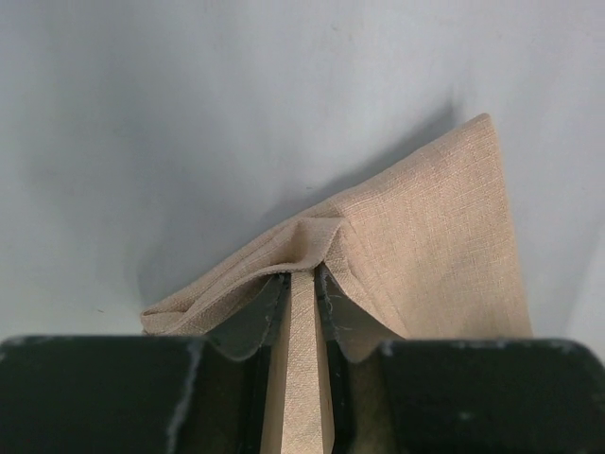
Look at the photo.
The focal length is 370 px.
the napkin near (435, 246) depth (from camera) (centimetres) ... 17.0
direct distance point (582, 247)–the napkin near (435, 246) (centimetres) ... 14.7
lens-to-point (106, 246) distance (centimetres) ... 12.9
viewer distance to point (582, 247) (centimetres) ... 24.5
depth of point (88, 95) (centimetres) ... 11.3
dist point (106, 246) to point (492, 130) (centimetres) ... 15.9
